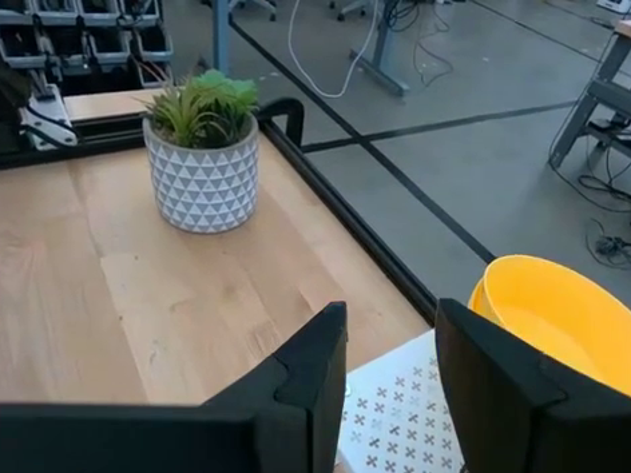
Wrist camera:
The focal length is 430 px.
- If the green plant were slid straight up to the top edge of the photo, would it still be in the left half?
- yes
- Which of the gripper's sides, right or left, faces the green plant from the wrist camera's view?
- left
